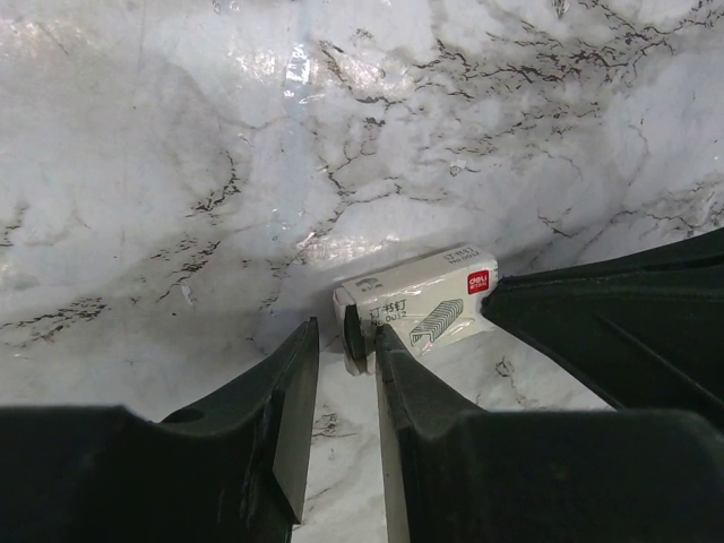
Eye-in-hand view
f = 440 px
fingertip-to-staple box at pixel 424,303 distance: 1 inch
